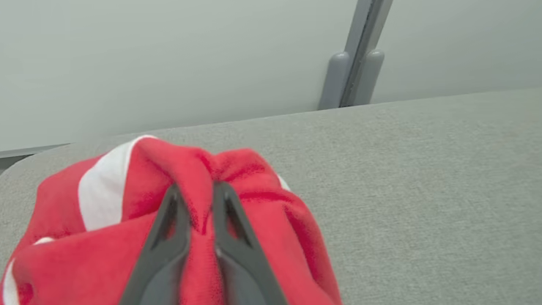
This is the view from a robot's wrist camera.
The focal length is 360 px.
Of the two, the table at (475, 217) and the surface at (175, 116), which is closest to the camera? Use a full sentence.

The nearer to the camera, of the table at (475, 217) and the surface at (175, 116), is the table at (475, 217).

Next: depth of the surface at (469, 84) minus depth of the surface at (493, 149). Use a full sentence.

Measured from the camera, the surface at (469, 84) sits behind the surface at (493, 149) by 467 millimetres.

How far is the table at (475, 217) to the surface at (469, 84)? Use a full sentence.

The table at (475, 217) and the surface at (469, 84) sit about 627 millimetres from each other.

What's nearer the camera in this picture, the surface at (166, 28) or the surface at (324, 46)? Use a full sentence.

In the comparison between the surface at (166, 28) and the surface at (324, 46), the closer to the camera is the surface at (166, 28).

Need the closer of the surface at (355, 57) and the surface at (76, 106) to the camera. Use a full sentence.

Measured from the camera, the closer of the surface at (355, 57) and the surface at (76, 106) is the surface at (76, 106).

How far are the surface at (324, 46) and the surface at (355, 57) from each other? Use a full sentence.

The vector from the surface at (324, 46) to the surface at (355, 57) has a length of 82 millimetres.

